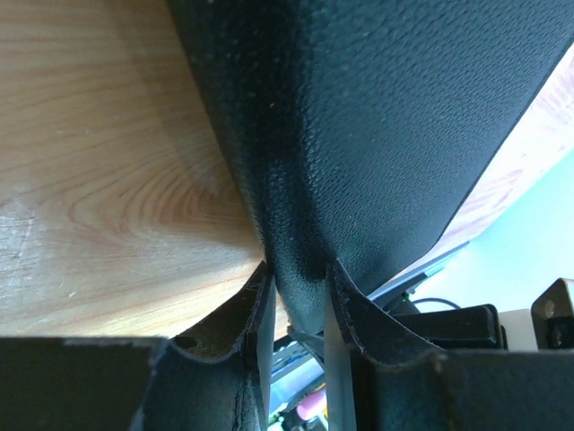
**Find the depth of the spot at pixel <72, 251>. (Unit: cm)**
The spot at pixel <72, 251> sits about 9 cm away.

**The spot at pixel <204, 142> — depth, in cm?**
Approximately 9 cm.

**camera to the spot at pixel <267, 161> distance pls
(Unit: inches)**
Close to 3 in.

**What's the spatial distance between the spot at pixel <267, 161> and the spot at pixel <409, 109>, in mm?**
They're about 40 mm apart.

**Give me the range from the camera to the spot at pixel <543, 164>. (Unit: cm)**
I'd say 51 cm.

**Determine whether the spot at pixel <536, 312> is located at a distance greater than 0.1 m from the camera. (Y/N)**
Y

